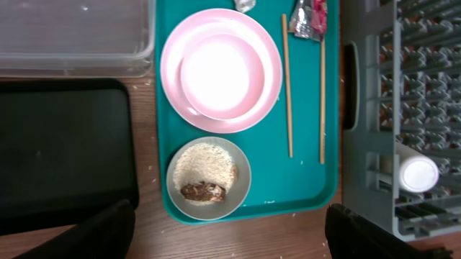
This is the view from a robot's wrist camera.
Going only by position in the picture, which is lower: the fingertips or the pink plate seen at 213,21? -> the fingertips
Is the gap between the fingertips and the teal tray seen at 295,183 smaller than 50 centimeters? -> yep
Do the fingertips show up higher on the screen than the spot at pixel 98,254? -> yep
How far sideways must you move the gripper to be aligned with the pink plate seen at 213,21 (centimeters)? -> left 2.7 centimeters
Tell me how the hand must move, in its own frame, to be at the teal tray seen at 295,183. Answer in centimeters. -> right 11.4 centimeters, down 19.5 centimeters, forward 26.1 centimeters
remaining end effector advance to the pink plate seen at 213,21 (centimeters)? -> about 31.3 centimeters
